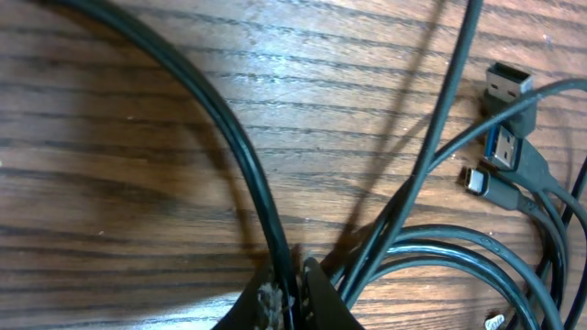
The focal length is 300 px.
(1) Would the plug at pixel (x=510, y=82) remain out ahead of the end effector after it moves 6.6 centimetres forward? Reply YES or NO.
Solution: NO.
(2) Quick one: lateral offset from the jaws to the plug at pixel (x=510, y=82)? A rough figure will do. Don't use digits.
Solution: Seven centimetres right.
(3) On the wrist camera, does the arm need to shift up or down to be pointed dead at the plug at pixel (x=510, y=82)?
Solution: Up.
